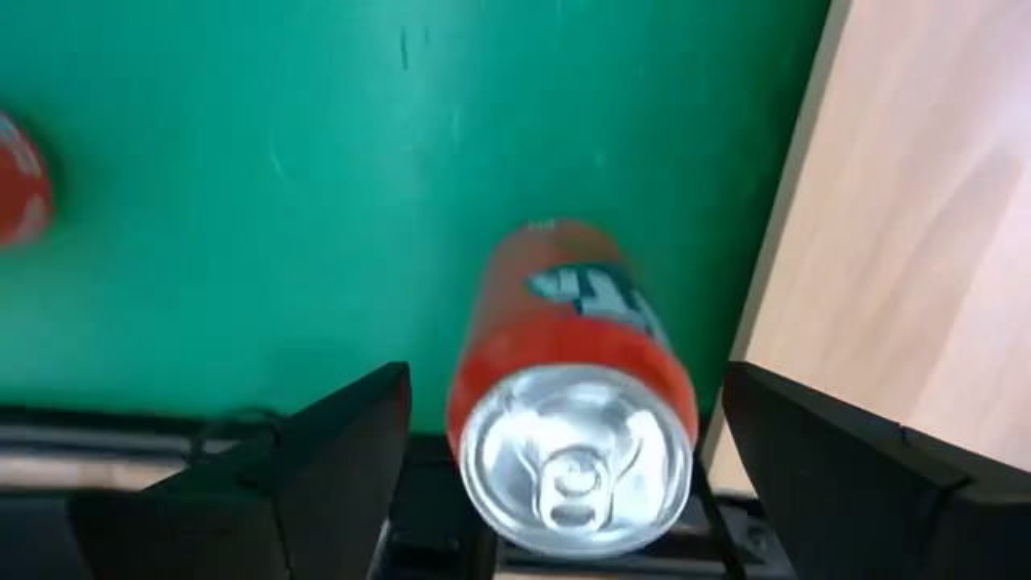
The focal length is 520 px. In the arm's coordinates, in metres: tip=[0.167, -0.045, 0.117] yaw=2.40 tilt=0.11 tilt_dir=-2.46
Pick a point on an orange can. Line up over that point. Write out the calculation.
Orange can: pixel (567, 401)
Where the gripper would land: (568, 386)
Offset right in the picture ≈ -0.002 m
Offset up in the picture ≈ 0.005 m (as if seen from straight overhead; perspective puts the point's pixel below the landing spot)
Picture right, in the arm's axes = (cos(yaw), sin(yaw)) = (cos(2.40), sin(2.40)) = (-0.737, 0.675)
Picture up, in the arm's axes = (-sin(yaw), cos(yaw)) = (-0.675, -0.737)
Move = offset right × picture right + offset up × picture up = -0.002 × (-0.737, 0.675) + 0.005 × (-0.675, -0.737) = (-0.002, -0.005) m
Target = tip + move = (0.167, -0.045) + (-0.002, -0.005) = (0.165, -0.050) m
Distance to move = √((-0.002)² + (-0.005)²) = 0.005 m
Already lined up (within 0.02 m)? 0.005 < 0.02, so yes
